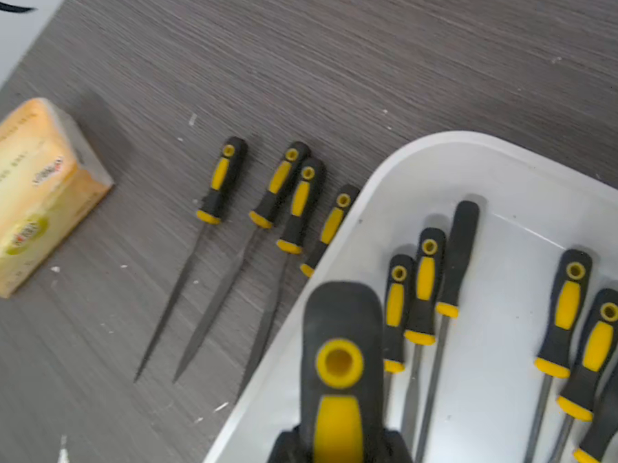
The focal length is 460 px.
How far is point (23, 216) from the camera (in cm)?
35.4
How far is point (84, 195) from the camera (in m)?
0.372
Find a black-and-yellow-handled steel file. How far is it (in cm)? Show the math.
Pixel: (288, 170)
Opposite edges: (173, 379), (304, 143)
Size in the image = sqrt((304 - 173)**2 + (379 - 143)**2) = 270 px
Physical size ~ 17.6 cm
Depth = focal length * physical size / size in the image = 460 * 17.6 / 270 = 30.0 cm
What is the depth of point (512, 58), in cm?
30.5
